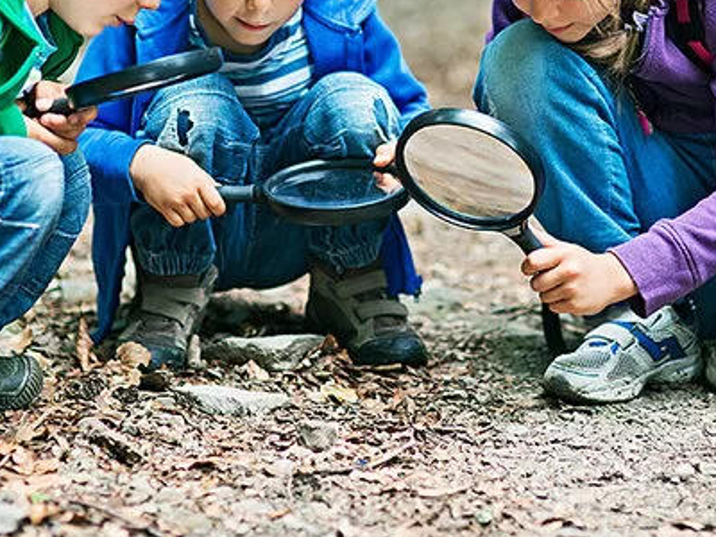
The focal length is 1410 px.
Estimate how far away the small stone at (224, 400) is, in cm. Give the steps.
Edges: (174, 393), (289, 402)
Real size ~ 23.3 cm
Size in the image = sqrt((289 - 174)**2 + (402 - 393)**2) = 115 px
Depth = focal length * real size / size in the image = 1410 * 23.3 / 115 = 285.7 cm
